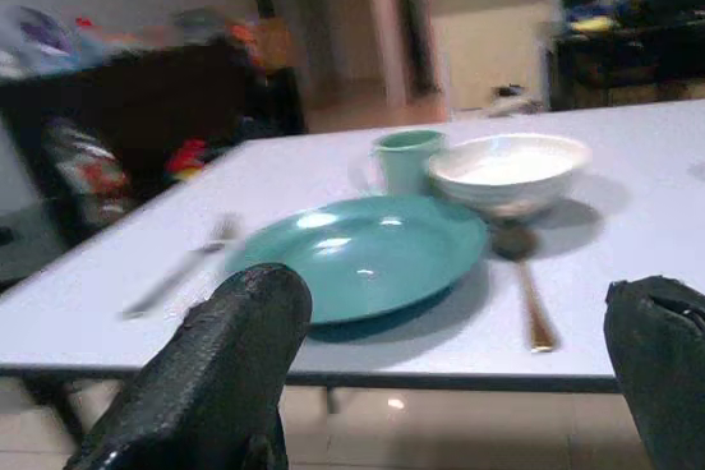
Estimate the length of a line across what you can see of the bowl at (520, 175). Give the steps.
Actual span ≈ 14.1 cm
Edge pixels: (429, 175), (576, 175)
Span in the image = 576 - 429 = 147 px
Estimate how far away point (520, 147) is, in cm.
58.3
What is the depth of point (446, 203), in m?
0.516
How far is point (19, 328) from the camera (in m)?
0.454
